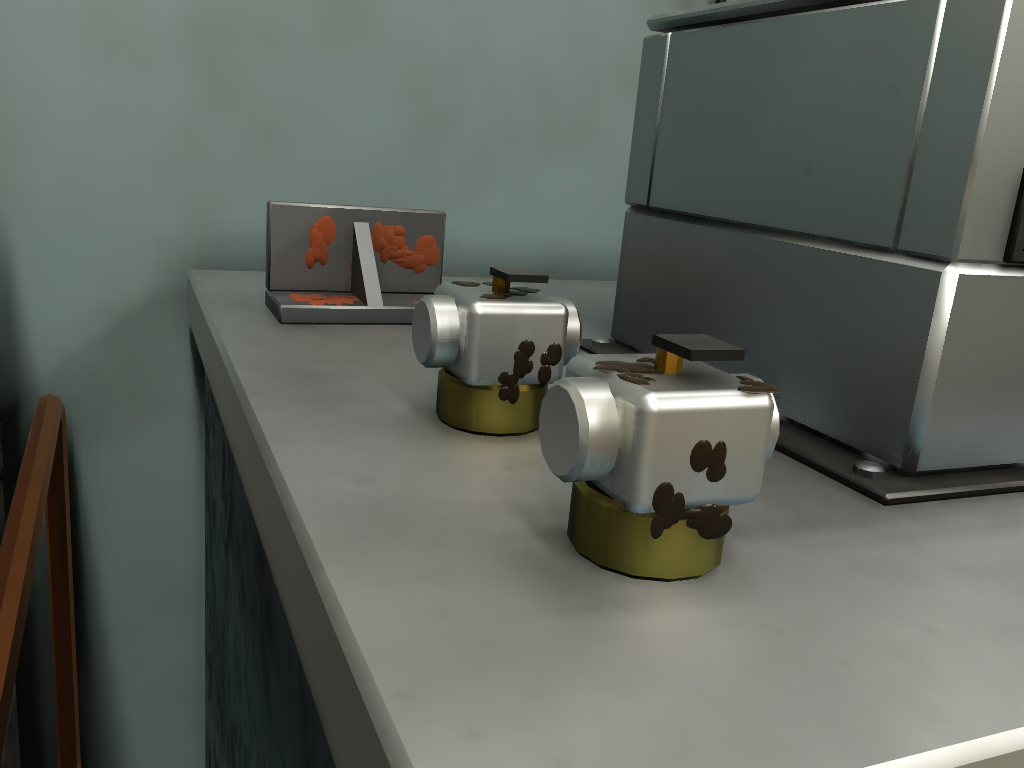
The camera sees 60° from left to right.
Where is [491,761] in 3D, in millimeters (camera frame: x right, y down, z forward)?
(-4, 74, 173)

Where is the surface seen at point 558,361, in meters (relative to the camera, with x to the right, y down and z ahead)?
(0.019, -0.009, 0.366)

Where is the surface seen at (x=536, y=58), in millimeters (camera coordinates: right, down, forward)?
(22, -293, 798)

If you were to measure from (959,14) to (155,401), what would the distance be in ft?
2.130

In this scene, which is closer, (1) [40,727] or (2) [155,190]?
(2) [155,190]

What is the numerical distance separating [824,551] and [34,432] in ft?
1.729

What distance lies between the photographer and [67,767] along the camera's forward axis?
770mm

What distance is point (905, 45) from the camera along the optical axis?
0.339 meters

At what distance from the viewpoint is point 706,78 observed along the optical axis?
454 mm

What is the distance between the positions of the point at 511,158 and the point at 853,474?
1.786 feet

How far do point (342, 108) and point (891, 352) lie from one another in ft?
1.767

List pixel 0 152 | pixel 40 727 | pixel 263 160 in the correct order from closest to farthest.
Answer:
pixel 0 152, pixel 263 160, pixel 40 727

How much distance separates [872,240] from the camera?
0.356m

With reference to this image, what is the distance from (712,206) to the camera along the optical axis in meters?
0.452

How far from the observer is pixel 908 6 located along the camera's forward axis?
1.106ft

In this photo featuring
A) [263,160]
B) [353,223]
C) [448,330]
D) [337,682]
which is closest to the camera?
[337,682]

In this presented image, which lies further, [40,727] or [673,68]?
[40,727]

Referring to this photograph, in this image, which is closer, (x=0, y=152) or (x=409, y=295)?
(x=409, y=295)

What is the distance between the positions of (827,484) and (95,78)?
607 millimetres

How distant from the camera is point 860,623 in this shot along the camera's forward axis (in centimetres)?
24.0

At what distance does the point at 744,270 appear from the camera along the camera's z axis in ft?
1.410

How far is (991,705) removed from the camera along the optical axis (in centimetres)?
20.7

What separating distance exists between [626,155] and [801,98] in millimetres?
478
